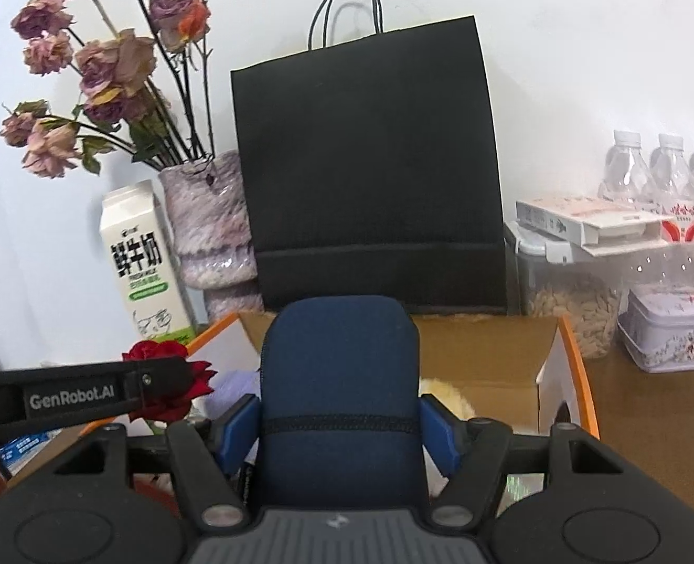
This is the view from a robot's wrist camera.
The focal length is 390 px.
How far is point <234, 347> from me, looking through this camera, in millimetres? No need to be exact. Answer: 385
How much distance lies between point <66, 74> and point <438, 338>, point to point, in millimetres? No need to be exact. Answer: 784
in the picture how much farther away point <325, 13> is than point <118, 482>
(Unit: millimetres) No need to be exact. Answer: 315
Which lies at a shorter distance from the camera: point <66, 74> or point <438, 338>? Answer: point <438, 338>
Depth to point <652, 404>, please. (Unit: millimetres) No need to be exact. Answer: 245
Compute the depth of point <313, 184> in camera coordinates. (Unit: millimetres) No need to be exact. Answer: 360
